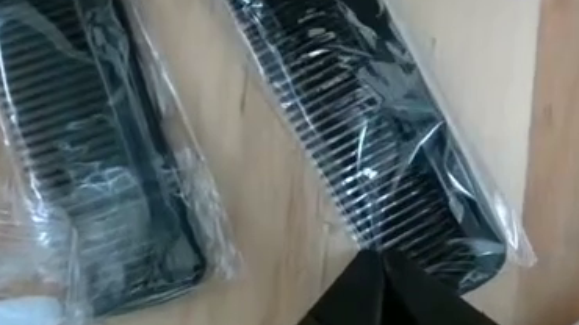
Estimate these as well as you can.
Query: I need the actual distance from the point at 518,294 to the point at 503,283, not the on-screen one.
Result: 4mm
Query: In this picture, how far from the camera is the point at 504,136?
Result: 117mm
Query: At what distance from the camera does the point at 224,227 appear?
Result: 110mm
